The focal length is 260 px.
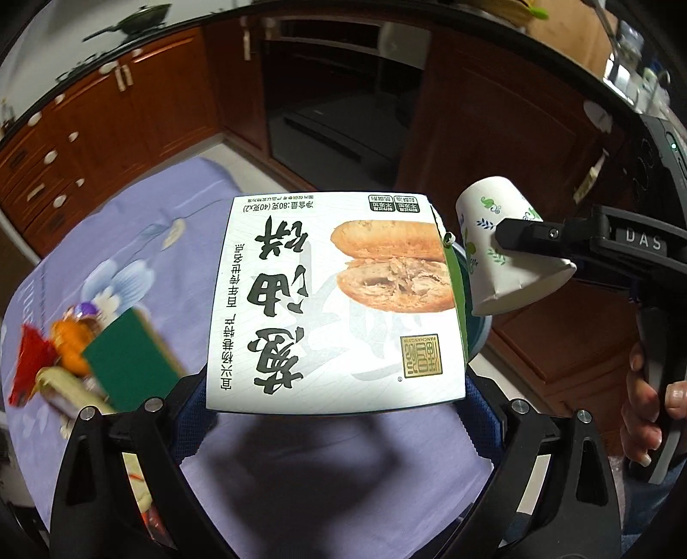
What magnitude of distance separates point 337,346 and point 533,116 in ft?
1.489

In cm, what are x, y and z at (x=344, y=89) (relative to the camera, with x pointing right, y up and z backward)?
(2.0, 45.6, -51.6)

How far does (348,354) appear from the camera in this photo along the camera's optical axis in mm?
88

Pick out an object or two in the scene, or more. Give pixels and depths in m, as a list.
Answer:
- white pastry box [335,301]: 0.095 m
- purple tablecloth [301,473]: 0.166 m

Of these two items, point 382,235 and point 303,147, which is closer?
point 382,235

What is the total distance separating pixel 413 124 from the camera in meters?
0.455

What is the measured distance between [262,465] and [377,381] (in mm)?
158

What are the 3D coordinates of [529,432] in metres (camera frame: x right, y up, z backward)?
(0.056, -0.044, -0.051)

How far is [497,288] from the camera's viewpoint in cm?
13.0

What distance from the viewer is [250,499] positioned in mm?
149

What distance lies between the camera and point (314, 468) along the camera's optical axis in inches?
6.67

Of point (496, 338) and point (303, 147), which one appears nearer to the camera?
point (496, 338)

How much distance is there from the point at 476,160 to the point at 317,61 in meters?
0.461

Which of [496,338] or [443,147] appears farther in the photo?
[496,338]

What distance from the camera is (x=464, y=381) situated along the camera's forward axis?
3.32 inches

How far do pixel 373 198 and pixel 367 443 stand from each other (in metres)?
0.181

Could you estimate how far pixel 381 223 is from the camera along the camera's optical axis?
11.2 centimetres

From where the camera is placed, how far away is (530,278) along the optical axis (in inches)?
4.69
